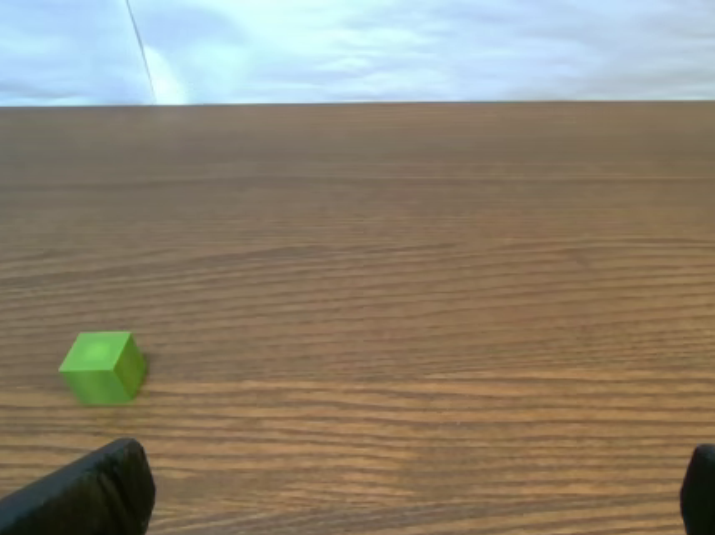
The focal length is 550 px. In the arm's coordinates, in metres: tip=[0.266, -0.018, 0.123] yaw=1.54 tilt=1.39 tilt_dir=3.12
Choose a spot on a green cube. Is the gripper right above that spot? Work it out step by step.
Green cube: pixel (104, 367)
Going straight down, the gripper lands: below the image
Offset right in the image ≈ -0.155 m
Offset up in the image ≈ 0.126 m
Image right, in the arm's axes = (cos(yaw), sin(yaw)) = (cos(1.54), sin(1.54)) = (0.031, 1.000)
Image up, in the arm's axes = (-sin(yaw), cos(yaw)) = (-1.000, 0.031)
Move = offset right · image right + offset up · image up = -0.155 · (0.031, 1.000) + 0.126 · (-1.000, 0.031) = (-0.131, -0.151) m
Target = tip + move = (0.266, -0.018) + (-0.131, -0.151) = (0.135, -0.169) m
Distance to move = √((-0.131)² + (-0.151)²) = 0.200 m
Lined up (within 0.02 m)? 0.200 ≥ 0.02, so no
